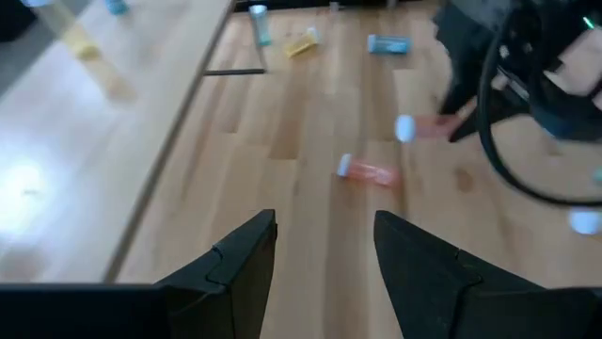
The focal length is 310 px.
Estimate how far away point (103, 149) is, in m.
0.235
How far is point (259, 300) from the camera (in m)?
0.079
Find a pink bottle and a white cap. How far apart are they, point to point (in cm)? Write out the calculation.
Pink bottle: at (356, 169), depth: about 37.0 cm
White cap: at (584, 217), depth: about 28.9 cm
Offset in the image plane: about 21.1 cm
Depth offset = 37.0 - 28.9 = 8.1 cm
Total distance = sqrt(offset in the image plane^2 + depth offset^2) = sqrt(21.1^2 + 8.1^2) = 22.6 cm
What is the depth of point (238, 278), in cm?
6.0
